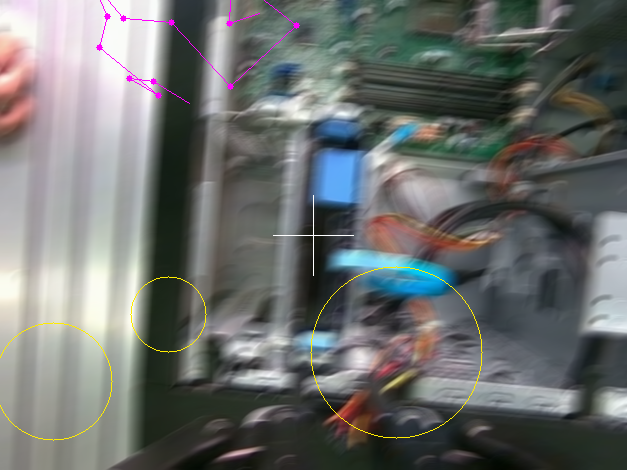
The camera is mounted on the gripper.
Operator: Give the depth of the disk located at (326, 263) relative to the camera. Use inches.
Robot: 7.9 in
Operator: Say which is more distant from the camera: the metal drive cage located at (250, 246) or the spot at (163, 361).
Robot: The metal drive cage located at (250, 246)
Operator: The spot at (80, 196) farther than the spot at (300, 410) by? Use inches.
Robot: 9.2 in
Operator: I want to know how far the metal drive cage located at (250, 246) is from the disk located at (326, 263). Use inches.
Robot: 6.4 in
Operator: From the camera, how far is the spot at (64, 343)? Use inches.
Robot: 14.0 in
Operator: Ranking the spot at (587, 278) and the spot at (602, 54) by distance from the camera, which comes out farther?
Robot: The spot at (602, 54)
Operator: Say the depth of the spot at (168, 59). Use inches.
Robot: 6.8 in
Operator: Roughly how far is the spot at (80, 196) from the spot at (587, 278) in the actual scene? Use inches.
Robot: 15.3 in
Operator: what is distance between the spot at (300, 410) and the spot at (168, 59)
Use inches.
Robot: 6.1 in
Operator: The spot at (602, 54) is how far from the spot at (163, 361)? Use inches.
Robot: 15.7 in
